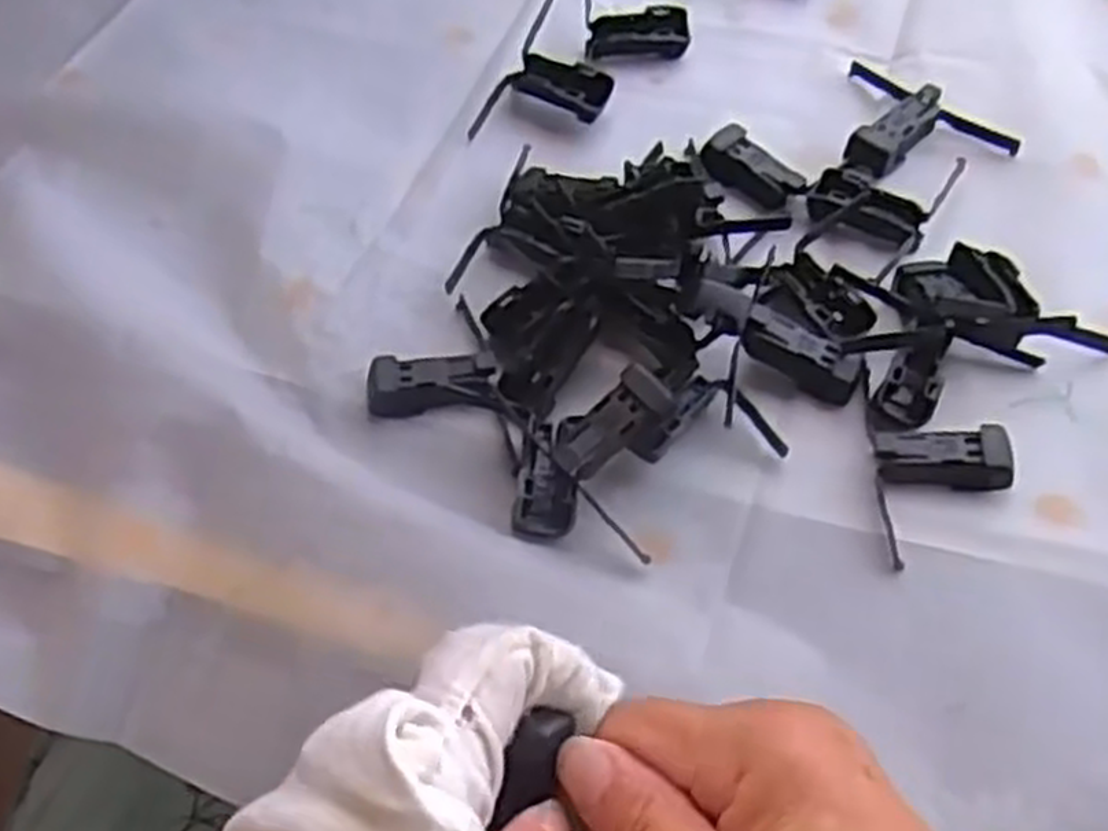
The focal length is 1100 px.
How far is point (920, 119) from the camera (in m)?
0.465
